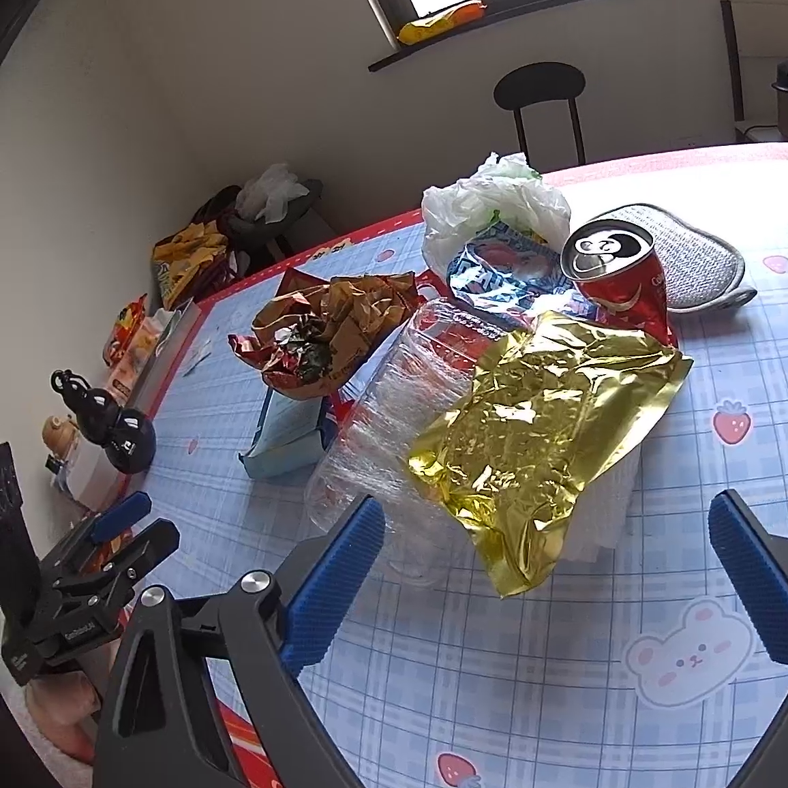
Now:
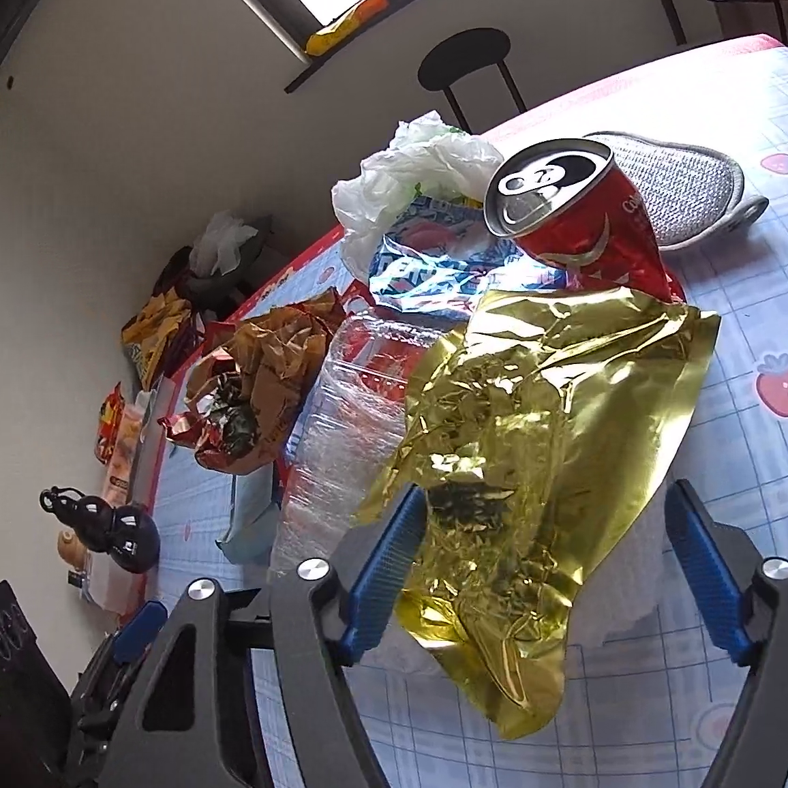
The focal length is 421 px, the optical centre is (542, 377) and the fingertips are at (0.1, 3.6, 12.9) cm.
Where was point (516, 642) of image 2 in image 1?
[535, 521]
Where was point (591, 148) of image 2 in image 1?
[641, 233]
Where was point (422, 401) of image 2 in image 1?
[495, 370]
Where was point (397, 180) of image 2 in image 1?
[483, 203]
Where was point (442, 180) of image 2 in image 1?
[519, 214]
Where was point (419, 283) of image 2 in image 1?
[488, 290]
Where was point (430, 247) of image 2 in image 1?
[500, 264]
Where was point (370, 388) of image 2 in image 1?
[439, 356]
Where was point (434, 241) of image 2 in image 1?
[504, 260]
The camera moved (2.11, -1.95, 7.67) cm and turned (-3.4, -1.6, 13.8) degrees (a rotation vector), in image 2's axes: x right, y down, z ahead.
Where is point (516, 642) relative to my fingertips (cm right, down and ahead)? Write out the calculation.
In image 1: (535, 521)
Lens distortion: too large to triangulate
Depth: about 9.0 cm
Right of the camera: about -0.7 cm
Down from the camera: about 6.6 cm
Offset = (right, down, depth) - fingertips = (-0.7, 6.6, 9.0) - (0.1, 3.6, 12.9) = (-0.8, 3.0, -3.9) cm
Would the fingertips close on that exact spot? no
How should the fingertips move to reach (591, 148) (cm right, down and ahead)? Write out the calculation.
In image 1: (641, 233)
Lens distortion: too large to triangulate
Depth: about 14.2 cm
Right of the camera: about 1.9 cm
Down from the camera: about -8.7 cm
Offset = (right, down, depth) - fingertips = (1.9, -8.7, 14.2) - (0.1, 3.6, 12.9) = (1.8, -12.3, 1.3) cm
Would the fingertips close on that exact spot? no
